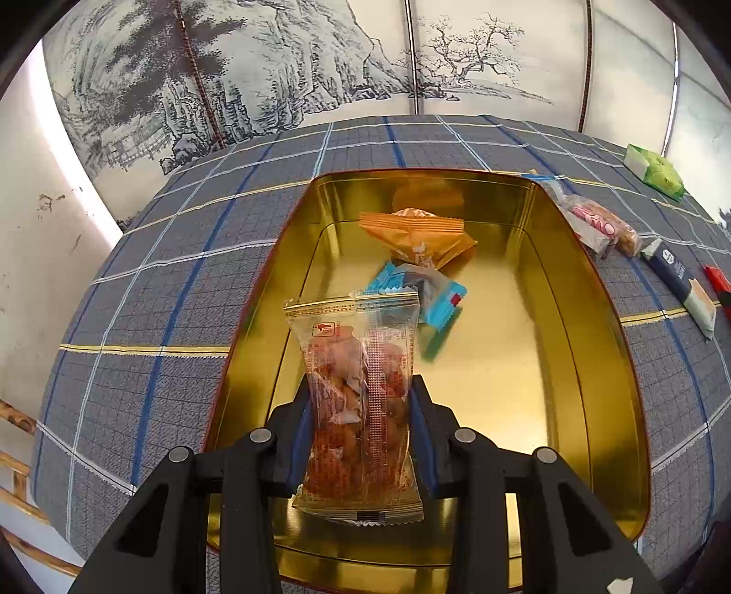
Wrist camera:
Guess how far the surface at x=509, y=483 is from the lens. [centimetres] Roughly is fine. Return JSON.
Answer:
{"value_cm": 6}
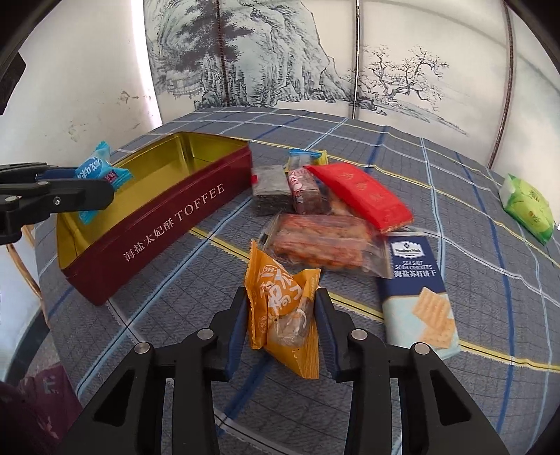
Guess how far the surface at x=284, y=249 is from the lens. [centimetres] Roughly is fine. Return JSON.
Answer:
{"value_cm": 16}
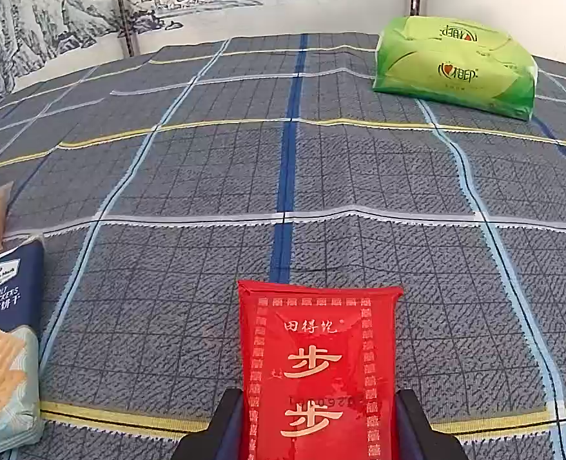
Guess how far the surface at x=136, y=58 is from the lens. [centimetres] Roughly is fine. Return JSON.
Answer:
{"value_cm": 51}
